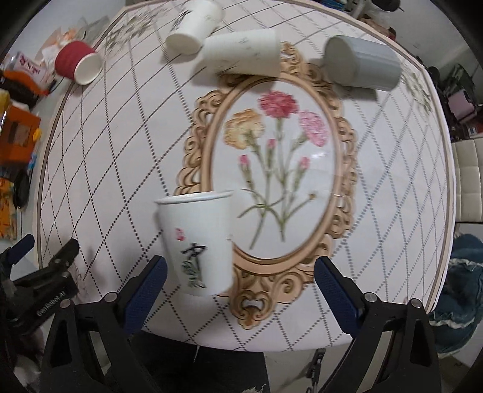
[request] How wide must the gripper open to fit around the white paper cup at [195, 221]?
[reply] Approximately 55 mm.
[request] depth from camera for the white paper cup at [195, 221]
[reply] 133 mm or so.
